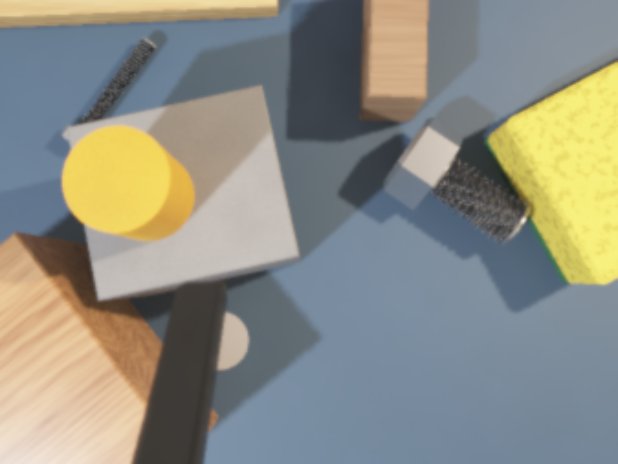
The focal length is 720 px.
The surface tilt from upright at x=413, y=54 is 90°.
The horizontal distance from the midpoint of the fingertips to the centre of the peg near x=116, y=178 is 8.6 centimeters.
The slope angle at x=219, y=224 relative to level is 0°.
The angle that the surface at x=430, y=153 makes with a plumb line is 90°.
